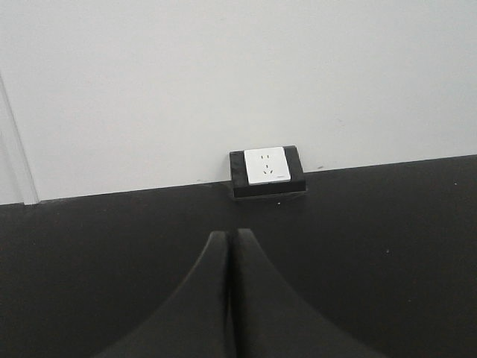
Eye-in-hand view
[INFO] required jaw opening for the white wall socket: 8.5 centimeters
